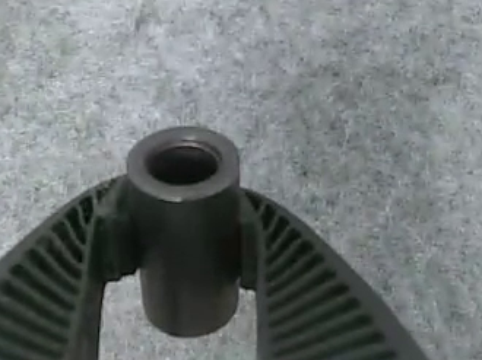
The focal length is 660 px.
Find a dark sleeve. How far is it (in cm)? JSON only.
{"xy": [180, 252], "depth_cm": 11.9}
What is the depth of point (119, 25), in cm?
24.9
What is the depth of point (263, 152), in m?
0.230
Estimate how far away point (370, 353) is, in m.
0.086
